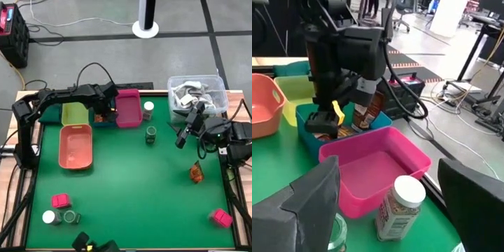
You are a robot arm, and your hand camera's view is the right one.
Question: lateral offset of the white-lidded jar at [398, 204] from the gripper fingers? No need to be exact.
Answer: 3 centimetres right

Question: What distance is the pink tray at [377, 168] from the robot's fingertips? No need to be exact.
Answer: about 37 centimetres

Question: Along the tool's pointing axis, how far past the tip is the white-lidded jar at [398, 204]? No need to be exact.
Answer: about 16 centimetres

